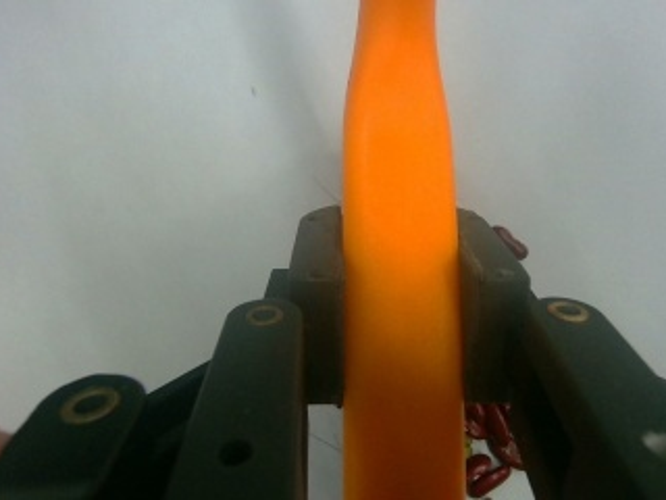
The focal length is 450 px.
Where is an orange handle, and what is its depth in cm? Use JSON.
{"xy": [402, 396], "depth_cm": 8.2}
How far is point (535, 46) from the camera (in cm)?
17.6
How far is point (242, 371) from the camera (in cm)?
6.1
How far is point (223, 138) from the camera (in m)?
0.169
